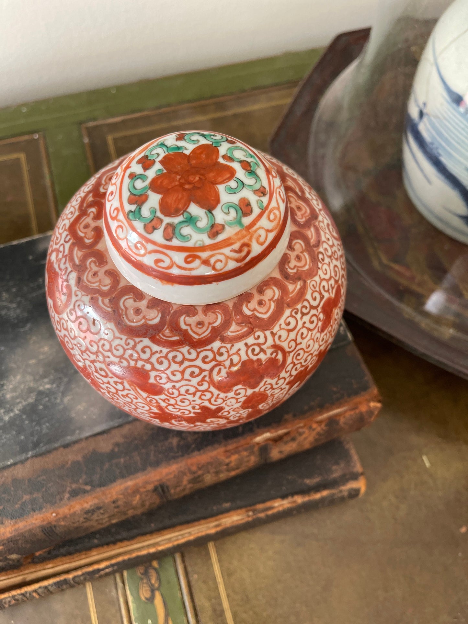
width of the red and white ginger jar located at (196, 281): 13 centimetres
the porcelain lid width: 7 centimetres
viewer distance to the porcelain lid: 29 centimetres
